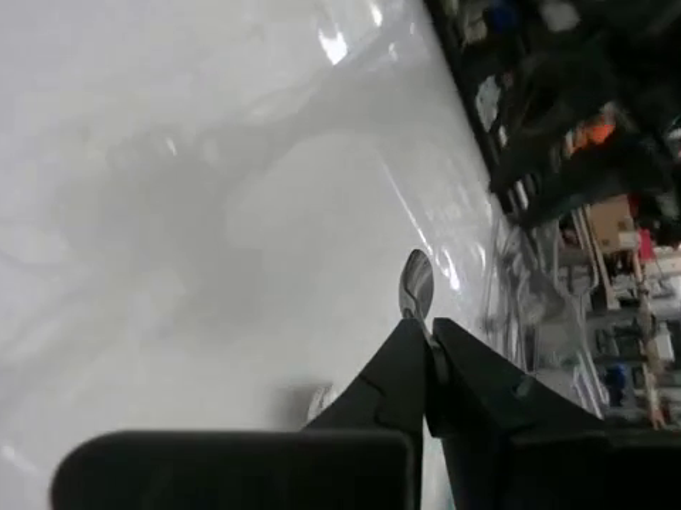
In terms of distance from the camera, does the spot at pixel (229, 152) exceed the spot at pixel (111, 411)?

Yes.

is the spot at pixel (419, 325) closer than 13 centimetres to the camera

Yes.

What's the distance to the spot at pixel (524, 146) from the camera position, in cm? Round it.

22 centimetres.

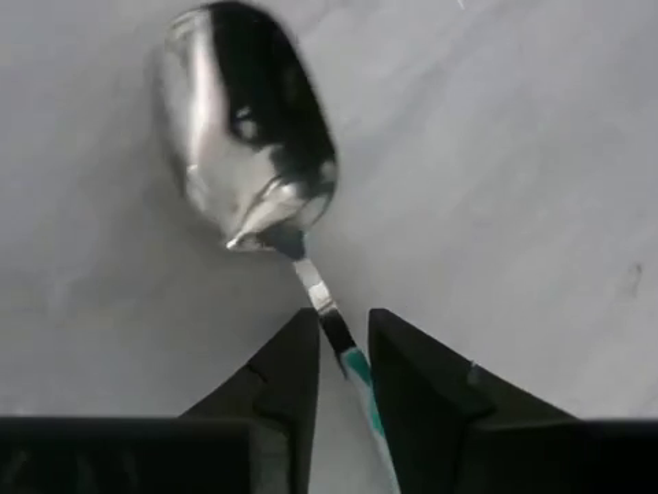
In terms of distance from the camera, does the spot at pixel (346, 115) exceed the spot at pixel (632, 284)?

No.

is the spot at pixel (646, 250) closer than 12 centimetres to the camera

No.

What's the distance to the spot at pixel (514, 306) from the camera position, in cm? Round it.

13 centimetres.

